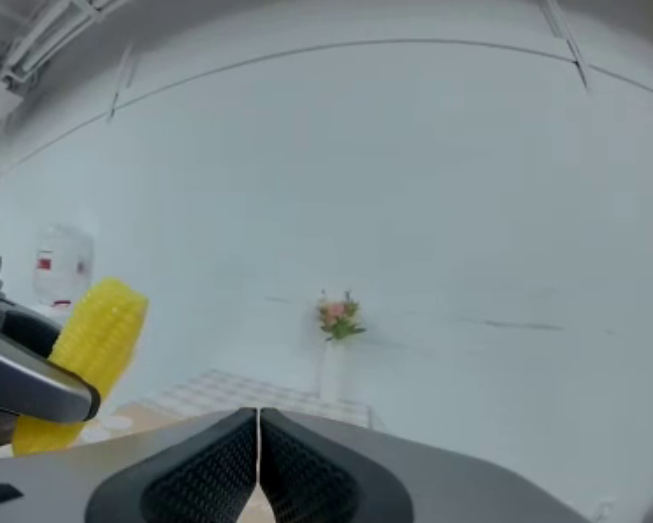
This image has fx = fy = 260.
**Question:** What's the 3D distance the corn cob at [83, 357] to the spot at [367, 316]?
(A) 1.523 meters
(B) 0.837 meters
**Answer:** (B) 0.837 meters

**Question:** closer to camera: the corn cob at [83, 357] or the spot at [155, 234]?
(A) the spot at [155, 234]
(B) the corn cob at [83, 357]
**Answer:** (B) the corn cob at [83, 357]

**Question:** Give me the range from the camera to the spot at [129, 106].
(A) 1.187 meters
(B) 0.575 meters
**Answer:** (A) 1.187 meters

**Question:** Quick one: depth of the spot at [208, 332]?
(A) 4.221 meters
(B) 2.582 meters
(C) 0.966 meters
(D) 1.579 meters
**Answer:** (C) 0.966 meters

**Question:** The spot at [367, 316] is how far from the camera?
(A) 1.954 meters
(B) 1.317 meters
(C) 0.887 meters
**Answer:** (C) 0.887 meters

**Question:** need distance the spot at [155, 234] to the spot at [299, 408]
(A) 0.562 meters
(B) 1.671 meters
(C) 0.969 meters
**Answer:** (C) 0.969 meters

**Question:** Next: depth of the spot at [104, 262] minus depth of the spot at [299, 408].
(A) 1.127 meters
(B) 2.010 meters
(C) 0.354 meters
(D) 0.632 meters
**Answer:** (C) 0.354 meters

